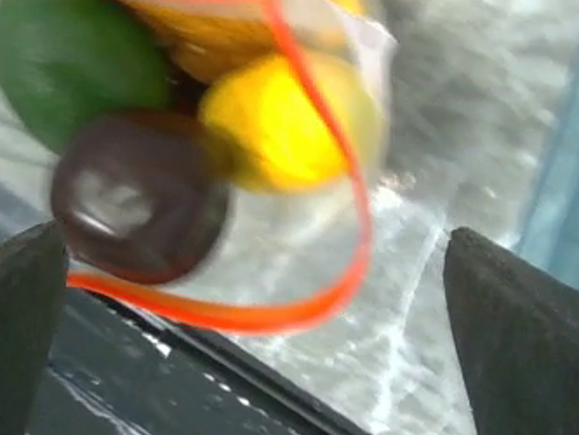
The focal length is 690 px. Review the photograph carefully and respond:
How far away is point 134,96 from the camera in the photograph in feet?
0.88

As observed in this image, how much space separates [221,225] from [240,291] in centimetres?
15.7

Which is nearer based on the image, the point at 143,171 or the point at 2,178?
the point at 143,171

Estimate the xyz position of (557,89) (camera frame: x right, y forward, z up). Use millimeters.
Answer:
(120, 304, 57)

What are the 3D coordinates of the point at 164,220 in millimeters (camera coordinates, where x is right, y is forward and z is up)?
(-40, 220, -1)

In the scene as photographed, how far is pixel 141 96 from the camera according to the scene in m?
0.27

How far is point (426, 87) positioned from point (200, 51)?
11.4 cm

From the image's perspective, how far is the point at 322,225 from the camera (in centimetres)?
36.2

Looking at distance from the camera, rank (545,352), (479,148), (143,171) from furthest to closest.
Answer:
1. (479,148)
2. (143,171)
3. (545,352)

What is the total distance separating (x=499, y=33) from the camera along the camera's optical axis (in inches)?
12.13

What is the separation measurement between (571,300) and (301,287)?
27.6 centimetres

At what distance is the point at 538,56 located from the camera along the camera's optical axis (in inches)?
11.97

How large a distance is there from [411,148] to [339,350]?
11.6 centimetres

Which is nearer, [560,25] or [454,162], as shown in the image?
[560,25]

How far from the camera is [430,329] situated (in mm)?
352

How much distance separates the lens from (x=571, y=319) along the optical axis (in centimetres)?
9.5

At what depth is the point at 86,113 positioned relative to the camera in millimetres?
261

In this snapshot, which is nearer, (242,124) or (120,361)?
(242,124)

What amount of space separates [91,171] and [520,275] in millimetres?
151

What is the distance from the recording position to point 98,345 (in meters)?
0.43

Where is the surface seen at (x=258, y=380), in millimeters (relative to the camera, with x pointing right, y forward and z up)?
(-18, 398, -92)

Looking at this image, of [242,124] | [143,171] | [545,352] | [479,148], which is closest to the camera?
[545,352]
